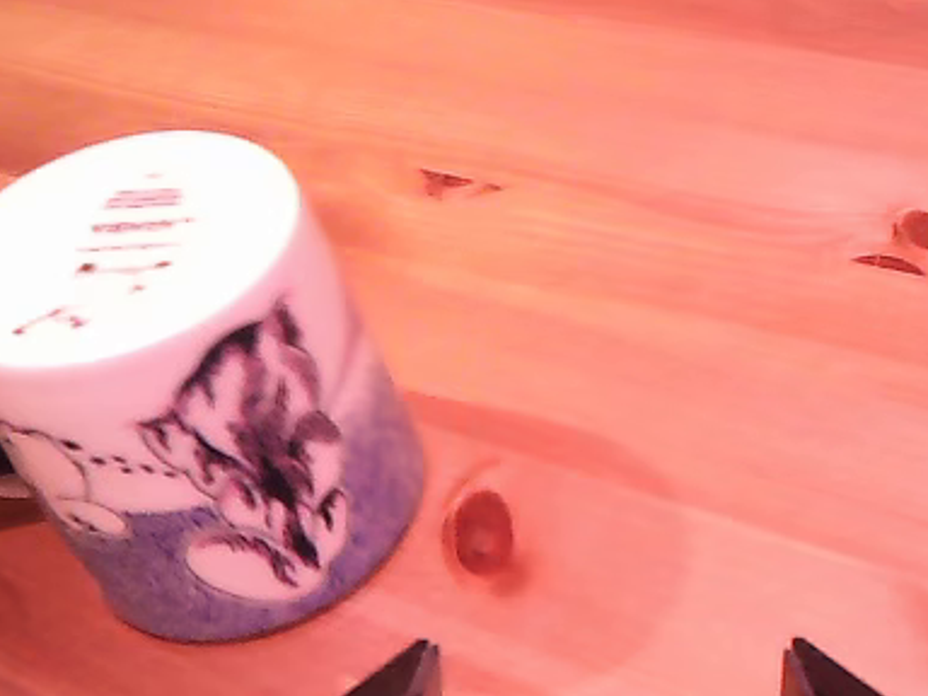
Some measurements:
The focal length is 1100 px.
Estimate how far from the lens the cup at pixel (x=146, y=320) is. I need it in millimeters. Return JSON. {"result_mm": 199}
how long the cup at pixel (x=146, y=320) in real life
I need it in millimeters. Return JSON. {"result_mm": 113}
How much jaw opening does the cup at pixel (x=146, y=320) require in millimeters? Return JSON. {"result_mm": 78}
